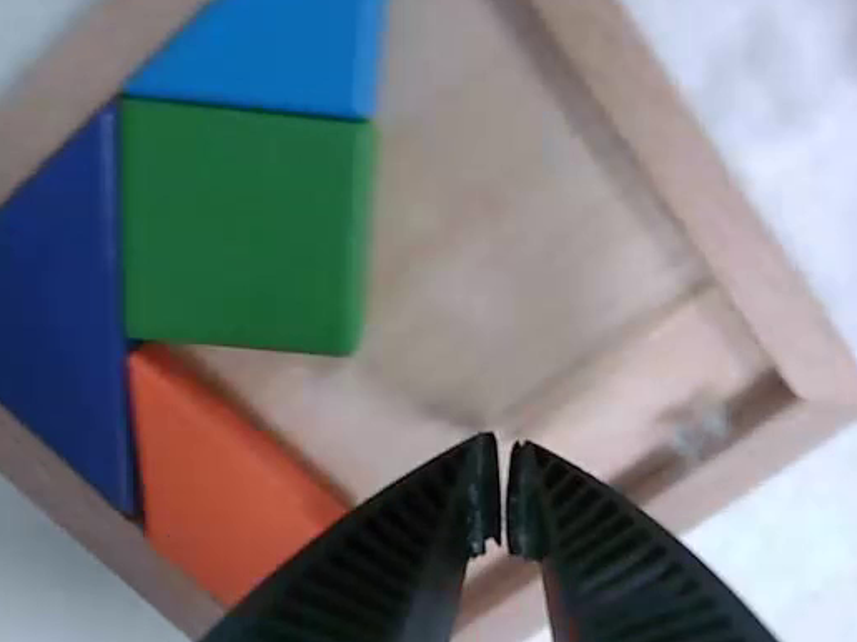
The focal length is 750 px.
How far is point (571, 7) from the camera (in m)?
0.104
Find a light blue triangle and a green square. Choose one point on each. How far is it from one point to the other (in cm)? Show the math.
Light blue triangle: at (285, 27), depth ≈ 10.3 cm
Green square: at (242, 227), depth ≈ 11.1 cm
Offset in the image plane ≈ 2.7 cm
Depth offset = 11.1 - 10.3 = 0.8 cm
Distance = √(offset in the image plane² + depth offset²) = √(2.7² + 0.8²) = 2.8 cm
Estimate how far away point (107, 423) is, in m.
0.120
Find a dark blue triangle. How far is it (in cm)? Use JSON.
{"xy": [50, 335], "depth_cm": 11.5}
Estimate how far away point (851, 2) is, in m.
0.107
